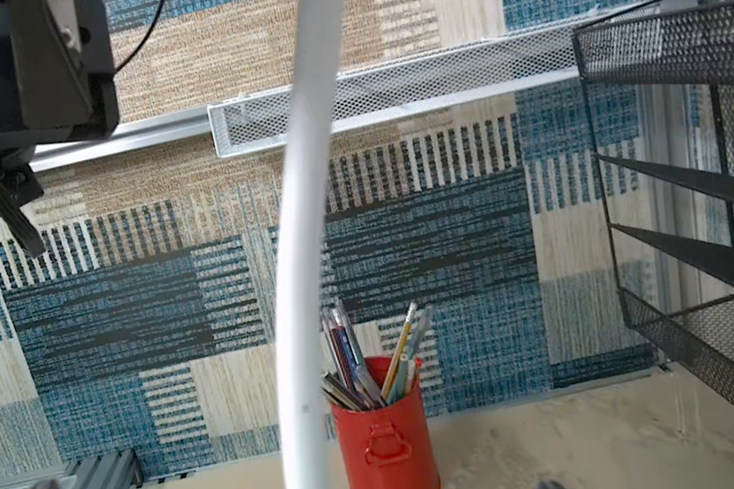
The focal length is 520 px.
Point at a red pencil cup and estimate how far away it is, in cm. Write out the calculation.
Location: (385, 436)
Edge pixels: (344, 460), (430, 442)
Apparent size = √((430 − 344)² + (460 − 442)²) = 88 px
Real size ≈ 8.5 cm
Depth = focal length × real size / apparent size = 520 × 8.5 / 88 = 50.2 cm
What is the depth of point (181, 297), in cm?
67.5
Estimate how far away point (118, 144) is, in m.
0.605
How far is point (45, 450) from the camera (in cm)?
72.6
